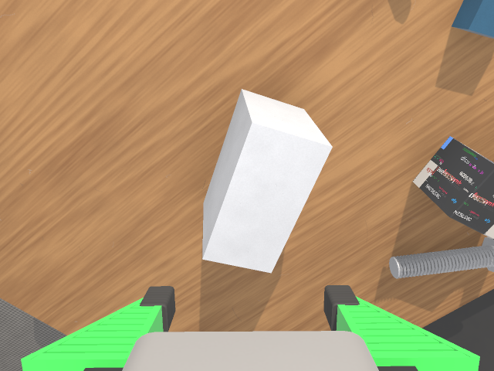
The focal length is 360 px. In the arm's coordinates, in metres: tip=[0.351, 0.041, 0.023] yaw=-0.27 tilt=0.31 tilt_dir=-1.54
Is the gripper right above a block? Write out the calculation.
Block: at (261, 182)
Going straight down, the gripper lands at: (236, 198)
Gap right in the image ~ 0.015 m
Gap up in the image ~ 0.010 m
Image right, in the arm's axes = (cos(yaw), sin(yaw)) = (cos(-0.27), sin(-0.27)) = (0.964, -0.267)
Image up, in the arm's axes = (-sin(yaw), cos(yaw)) = (0.267, 0.964)
Move = gap right * image right + gap up * image up = 0.015 * (0.964, -0.267) + 0.010 * (0.267, 0.964) = (0.017, 0.006) m
New position = tip + move = (0.351, 0.041) + (0.017, 0.006) = (0.368, 0.047) m
Distance to move = sqrt(0.017**2 + 0.006**2) = 0.018 m
Lined up (within 0.02 m)? 0.018 < 0.02, so yes
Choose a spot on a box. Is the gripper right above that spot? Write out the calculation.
Box: at (461, 185)
Going straight down, the gripper lands at: (236, 198)
Gap right in the image ~ 0.161 m
Gap up in the image ~ -0.016 m (measured parallel to the ground, though from here the point appears above the landing spot)
Image right, in the arm's axes = (cos(yaw), sin(yaw)) = (cos(-0.27), sin(-0.27)) = (0.964, -0.267)
Image up, in the arm's axes = (-sin(yaw), cos(yaw)) = (0.267, 0.964)
Move = gap right * image right + gap up * image up = 0.161 * (0.964, -0.267) + (-0.016) * (0.267, 0.964) = (0.151, -0.058) m
New position = tip + move = (0.351, 0.041) + (0.151, -0.058) = (0.502, -0.017) m
Distance to move = sqrt(0.151**2 + (-0.058)**2) = 0.162 m
Lined up (within 0.02 m)? 0.162 >= 0.02, so no
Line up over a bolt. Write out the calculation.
Bolt: at (444, 260)
Going straight down, the gripper lands at: (236, 198)
Gap right in the image ~ 0.186 m
Gap up in the image ~ -0.105 m
Image right, in the arm's axes = (cos(yaw), sin(yaw)) = (cos(-0.27), sin(-0.27)) = (0.964, -0.267)
Image up, in the arm's axes = (-sin(yaw), cos(yaw)) = (0.267, 0.964)
Move = gap right * image right + gap up * image up = 0.186 * (0.964, -0.267) + (-0.105) * (0.267, 0.964) = (0.151, -0.151) m
New position = tip + move = (0.351, 0.041) + (0.151, -0.151) = (0.502, -0.110) m
Distance to move = sqrt(0.151**2 + (-0.151)**2) = 0.214 m
Lined up to begin with (within 0.02 m)? 0.214 >= 0.02, so no
